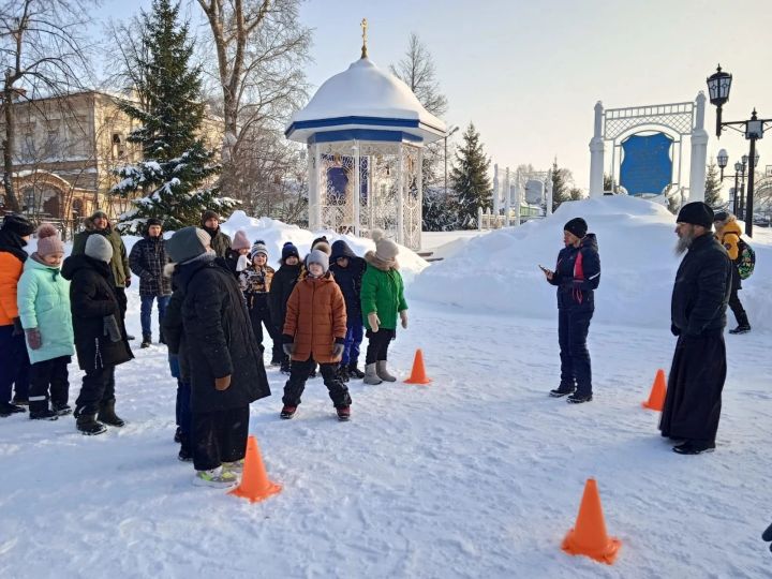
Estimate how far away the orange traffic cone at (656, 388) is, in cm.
530.5
